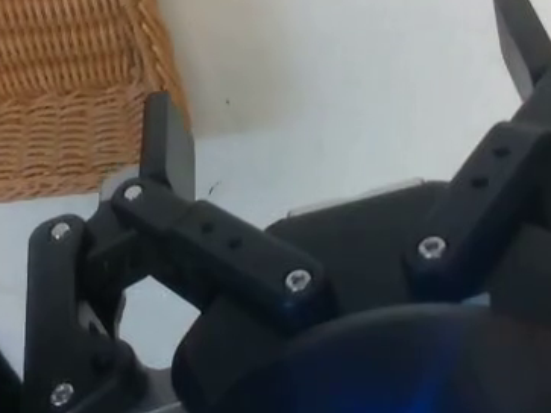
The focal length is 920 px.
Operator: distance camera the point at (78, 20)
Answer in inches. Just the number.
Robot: 20.2
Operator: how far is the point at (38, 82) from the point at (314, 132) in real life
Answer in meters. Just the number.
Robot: 0.171
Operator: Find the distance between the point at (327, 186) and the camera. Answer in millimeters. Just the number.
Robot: 607
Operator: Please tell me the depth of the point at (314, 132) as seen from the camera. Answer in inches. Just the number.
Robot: 22.7
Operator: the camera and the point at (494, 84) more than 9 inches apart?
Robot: Yes.
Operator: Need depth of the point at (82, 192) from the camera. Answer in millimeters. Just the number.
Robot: 527
